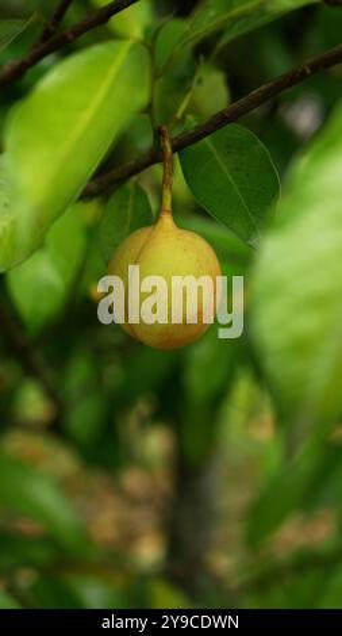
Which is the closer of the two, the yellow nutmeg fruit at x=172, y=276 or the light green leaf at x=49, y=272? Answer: the yellow nutmeg fruit
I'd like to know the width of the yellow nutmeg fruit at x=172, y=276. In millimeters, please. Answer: 44 millimeters
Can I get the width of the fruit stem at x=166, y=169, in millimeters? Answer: 3 millimeters
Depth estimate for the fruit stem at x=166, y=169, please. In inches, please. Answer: 27.2 inches
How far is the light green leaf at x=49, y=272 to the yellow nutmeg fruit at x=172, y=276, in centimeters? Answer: 26.3 centimeters
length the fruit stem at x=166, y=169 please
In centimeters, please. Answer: 3.6 centimeters
